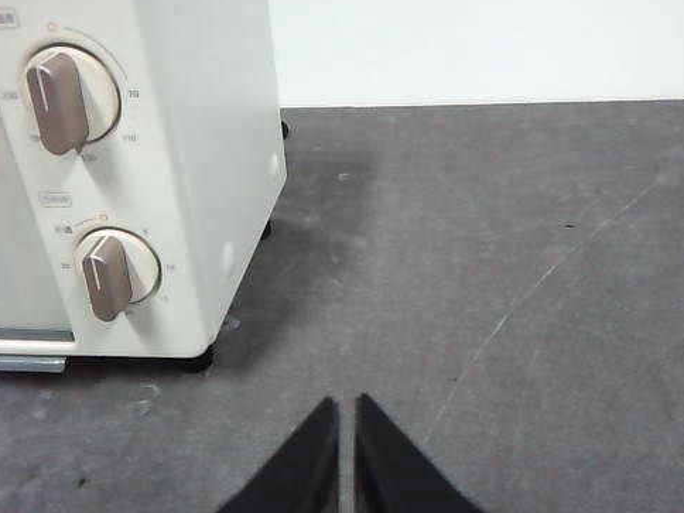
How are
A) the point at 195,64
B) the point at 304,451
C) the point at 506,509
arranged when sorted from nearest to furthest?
the point at 304,451
the point at 506,509
the point at 195,64

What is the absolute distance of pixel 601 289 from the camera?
381mm

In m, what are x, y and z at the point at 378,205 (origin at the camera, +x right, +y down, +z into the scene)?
(0.028, -0.040, 0.494)

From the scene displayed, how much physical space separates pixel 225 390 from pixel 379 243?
168 millimetres

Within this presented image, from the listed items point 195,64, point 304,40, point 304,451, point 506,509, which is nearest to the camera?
point 304,451

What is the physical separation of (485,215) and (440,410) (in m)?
0.208

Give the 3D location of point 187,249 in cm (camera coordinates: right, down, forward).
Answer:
(-6.6, -0.3, 27.0)

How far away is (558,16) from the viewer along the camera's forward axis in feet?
2.126

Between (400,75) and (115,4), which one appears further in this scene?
(400,75)

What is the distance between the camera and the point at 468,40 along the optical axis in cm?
66.9

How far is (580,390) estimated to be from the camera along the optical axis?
30.8 cm

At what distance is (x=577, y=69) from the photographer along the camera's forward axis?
2.209ft

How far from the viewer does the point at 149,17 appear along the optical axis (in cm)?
22.7

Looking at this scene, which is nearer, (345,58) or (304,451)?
(304,451)

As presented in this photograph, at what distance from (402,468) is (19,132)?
22.1 centimetres

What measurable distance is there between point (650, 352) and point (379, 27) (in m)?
0.464

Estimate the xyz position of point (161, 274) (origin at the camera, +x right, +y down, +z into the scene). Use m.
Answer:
(-0.078, 0.008, 0.277)

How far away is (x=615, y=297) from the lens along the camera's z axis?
0.373 metres

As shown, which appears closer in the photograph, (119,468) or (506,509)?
(506,509)

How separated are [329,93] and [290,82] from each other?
0.046 m

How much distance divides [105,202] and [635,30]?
0.588m

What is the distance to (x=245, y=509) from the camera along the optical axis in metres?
0.080

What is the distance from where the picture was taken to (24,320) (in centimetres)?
30.3
